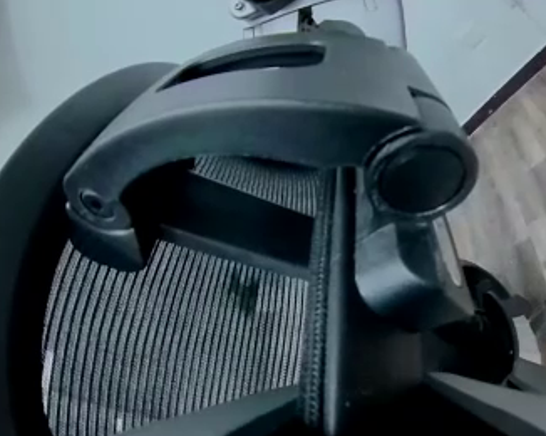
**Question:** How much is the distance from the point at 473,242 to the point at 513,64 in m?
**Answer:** 0.97 m

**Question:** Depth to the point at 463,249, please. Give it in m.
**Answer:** 1.04 m

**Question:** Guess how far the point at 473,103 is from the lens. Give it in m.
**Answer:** 1.07 m

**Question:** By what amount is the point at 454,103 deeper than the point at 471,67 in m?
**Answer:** 0.19 m

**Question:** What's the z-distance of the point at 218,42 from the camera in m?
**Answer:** 1.12 m

